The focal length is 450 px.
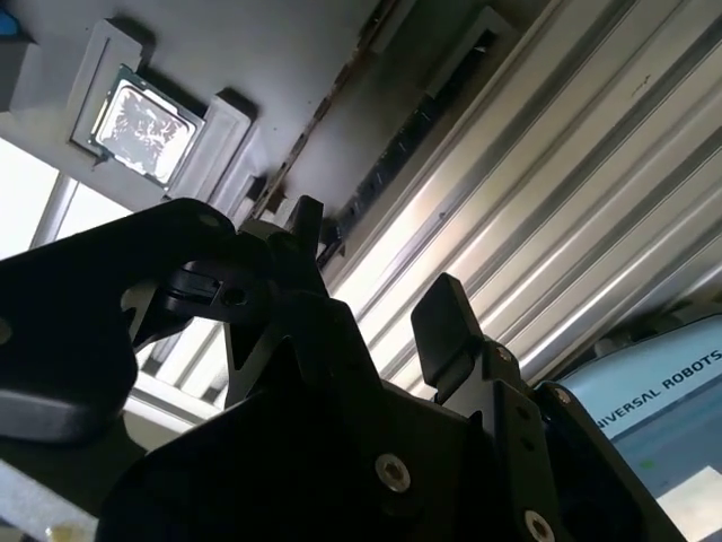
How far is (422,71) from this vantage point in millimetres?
183

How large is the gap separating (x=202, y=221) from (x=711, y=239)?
0.834 feet

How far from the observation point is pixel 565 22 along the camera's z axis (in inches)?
7.17

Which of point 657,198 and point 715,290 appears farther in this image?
point 715,290

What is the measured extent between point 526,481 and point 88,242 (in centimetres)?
8.7

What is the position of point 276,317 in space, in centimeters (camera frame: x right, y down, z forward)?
(-1.8, 1.0, 9.6)

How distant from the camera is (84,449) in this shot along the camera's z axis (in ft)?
0.202

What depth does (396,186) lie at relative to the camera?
207 millimetres

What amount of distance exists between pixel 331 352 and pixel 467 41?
0.132 metres

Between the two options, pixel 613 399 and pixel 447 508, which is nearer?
pixel 447 508

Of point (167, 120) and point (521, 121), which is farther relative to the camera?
point (521, 121)

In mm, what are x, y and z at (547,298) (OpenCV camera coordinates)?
(104, 16, 246)

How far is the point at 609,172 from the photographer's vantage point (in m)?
0.213

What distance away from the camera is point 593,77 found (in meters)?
0.192

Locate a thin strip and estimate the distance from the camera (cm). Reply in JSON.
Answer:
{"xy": [323, 114], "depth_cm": 18.8}

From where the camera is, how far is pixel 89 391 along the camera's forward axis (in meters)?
0.062

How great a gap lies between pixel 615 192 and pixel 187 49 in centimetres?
20.5

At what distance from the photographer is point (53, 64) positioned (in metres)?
0.179
